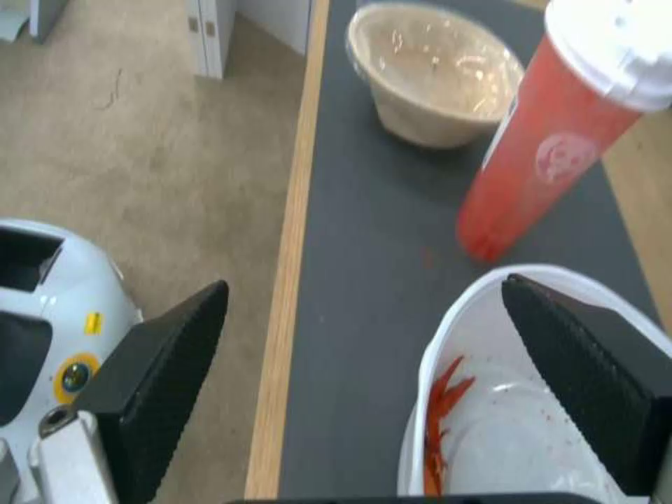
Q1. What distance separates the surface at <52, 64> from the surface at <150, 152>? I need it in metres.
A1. Looks like 0.52 metres.

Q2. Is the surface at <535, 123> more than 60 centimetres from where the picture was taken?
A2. No

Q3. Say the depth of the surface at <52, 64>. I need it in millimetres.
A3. It's 1322 millimetres away.

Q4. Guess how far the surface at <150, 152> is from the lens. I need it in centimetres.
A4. Maybe 125 centimetres.

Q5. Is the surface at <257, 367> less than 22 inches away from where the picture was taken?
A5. No

